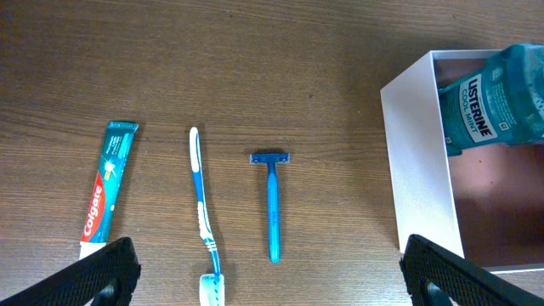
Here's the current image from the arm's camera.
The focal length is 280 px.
Input: Suppose the image is cut down the middle and the two halves trade places. Would the toothpaste tube at (120, 130) then sit in the right-hand half?
Output: yes
Input: If this photo were mirrored left-to-right, would the toothpaste tube at (120, 130) then appear to the right of the toothbrush at (212, 280)?
Output: yes
